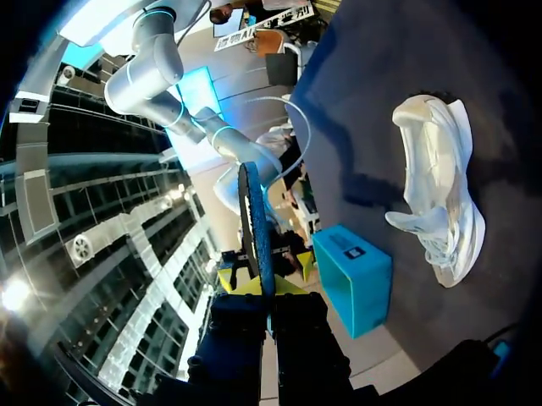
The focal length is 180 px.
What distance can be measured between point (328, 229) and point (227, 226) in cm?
203.2

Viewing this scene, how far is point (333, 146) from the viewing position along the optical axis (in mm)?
575

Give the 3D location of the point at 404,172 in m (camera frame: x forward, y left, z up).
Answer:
(0.283, -0.273, 0.070)

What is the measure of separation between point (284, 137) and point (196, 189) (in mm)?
1331

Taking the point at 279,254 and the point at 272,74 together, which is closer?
the point at 279,254

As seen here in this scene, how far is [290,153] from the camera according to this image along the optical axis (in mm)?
1482

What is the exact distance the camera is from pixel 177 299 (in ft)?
12.311

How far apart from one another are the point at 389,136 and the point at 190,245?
18.708ft

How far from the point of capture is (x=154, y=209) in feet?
12.784

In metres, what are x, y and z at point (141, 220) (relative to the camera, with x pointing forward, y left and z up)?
(3.335, 2.949, -0.301)

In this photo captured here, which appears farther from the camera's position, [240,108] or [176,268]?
[176,268]

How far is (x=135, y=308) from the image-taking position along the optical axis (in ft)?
7.584

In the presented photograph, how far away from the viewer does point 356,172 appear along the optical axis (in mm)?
480

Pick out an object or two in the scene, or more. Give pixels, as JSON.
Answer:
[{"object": "insole", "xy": [254, 220]}, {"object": "shoe", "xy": [440, 194]}]

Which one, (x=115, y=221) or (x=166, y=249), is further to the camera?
(x=166, y=249)

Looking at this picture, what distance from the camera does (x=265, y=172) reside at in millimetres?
422

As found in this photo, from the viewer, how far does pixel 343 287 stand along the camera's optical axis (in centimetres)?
73.7

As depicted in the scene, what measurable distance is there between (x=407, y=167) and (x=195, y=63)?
244.0 centimetres
